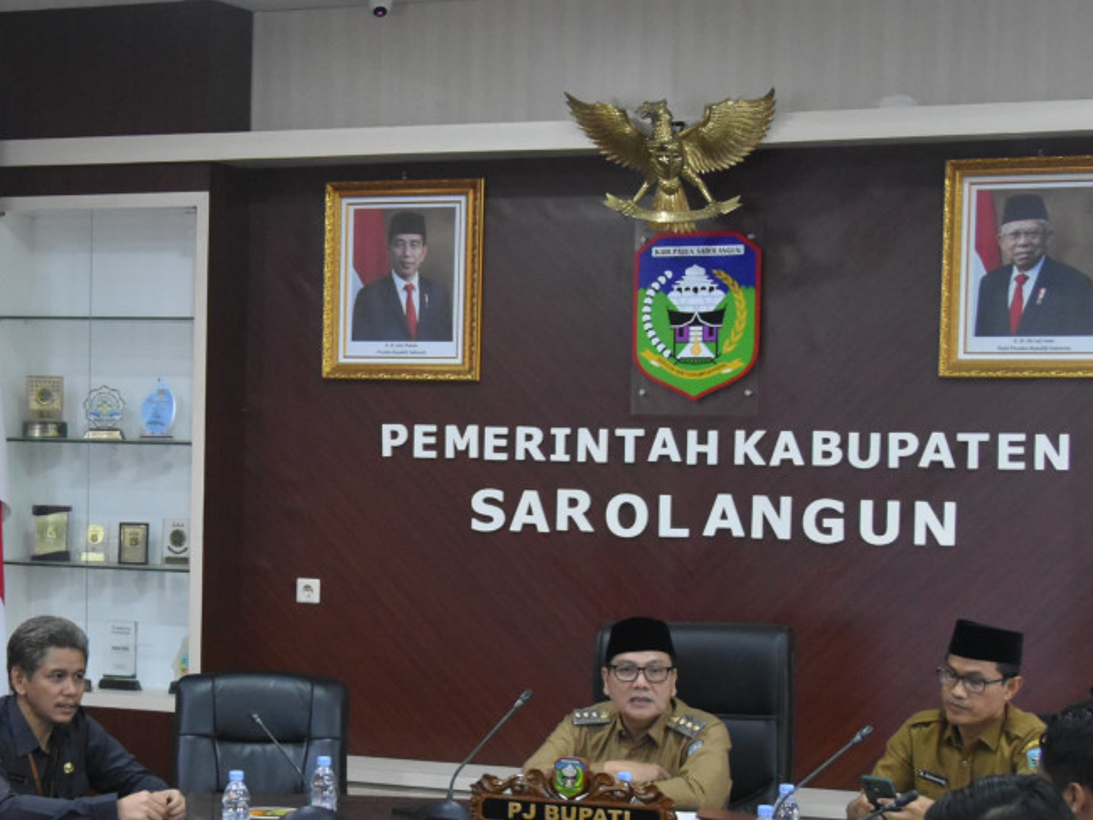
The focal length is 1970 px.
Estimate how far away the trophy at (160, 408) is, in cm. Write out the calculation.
Edges: (159, 379), (159, 437)
True size: about 18.6 cm
Size in pixels = 437 - 379 = 58 px
Distance = focal length * true size / size in pixels = 1970 * 18.6 / 58 = 631.8 cm
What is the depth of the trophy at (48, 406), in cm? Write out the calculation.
Edges: (45, 374), (45, 439)
True size: about 21.4 cm
Size in pixels = 439 - 374 = 65 px
Distance = focal length * true size / size in pixels = 1970 * 21.4 / 65 = 648.6 cm
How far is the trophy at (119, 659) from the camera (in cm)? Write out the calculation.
Edges: (121, 619), (120, 691)
True size: about 23.2 cm
Size in pixels = sqrt((121 - 120)^2 + (691 - 619)^2) = 72 px
Distance = focal length * true size / size in pixels = 1970 * 23.2 / 72 = 634.8 cm
